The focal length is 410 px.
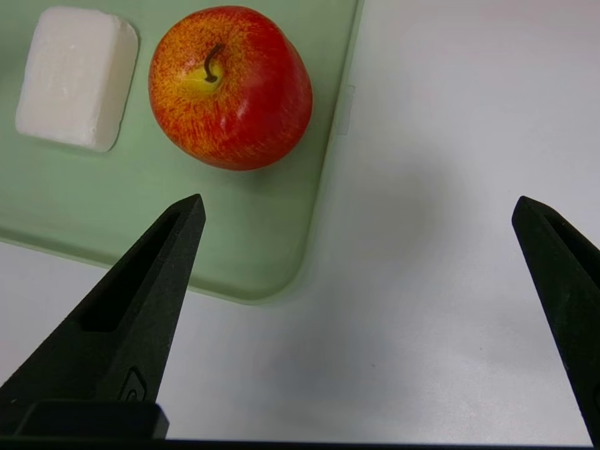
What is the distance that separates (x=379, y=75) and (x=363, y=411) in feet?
0.644

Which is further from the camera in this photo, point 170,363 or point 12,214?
point 12,214

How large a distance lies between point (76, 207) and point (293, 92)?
0.586 ft

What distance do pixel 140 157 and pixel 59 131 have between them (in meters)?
0.048

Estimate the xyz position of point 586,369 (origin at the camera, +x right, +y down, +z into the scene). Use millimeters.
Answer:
(57, 29, 76)

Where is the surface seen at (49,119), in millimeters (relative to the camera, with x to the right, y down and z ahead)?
(-155, -65, 260)

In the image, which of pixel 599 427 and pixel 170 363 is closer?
pixel 599 427

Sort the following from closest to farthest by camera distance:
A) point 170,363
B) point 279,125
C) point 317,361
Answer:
point 279,125
point 317,361
point 170,363

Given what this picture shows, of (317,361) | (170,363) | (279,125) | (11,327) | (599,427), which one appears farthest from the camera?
(11,327)

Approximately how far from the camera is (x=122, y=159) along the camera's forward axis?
27.6 centimetres

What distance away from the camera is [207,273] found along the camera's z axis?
0.837ft

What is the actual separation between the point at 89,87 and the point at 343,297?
0.200 metres

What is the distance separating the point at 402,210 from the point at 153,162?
16.3 centimetres

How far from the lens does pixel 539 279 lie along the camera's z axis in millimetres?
96

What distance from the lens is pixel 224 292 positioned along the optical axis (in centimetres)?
25.2

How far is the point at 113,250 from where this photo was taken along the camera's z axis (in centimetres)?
27.2

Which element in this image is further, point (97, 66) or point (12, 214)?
point (12, 214)

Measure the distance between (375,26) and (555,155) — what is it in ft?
0.424

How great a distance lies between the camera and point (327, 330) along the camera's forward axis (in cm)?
23.6

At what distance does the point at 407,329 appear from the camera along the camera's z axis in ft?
0.740

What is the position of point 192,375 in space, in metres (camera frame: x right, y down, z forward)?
(-0.066, 0.093, 0.253)

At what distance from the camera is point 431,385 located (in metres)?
0.220

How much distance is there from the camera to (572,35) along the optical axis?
0.217m
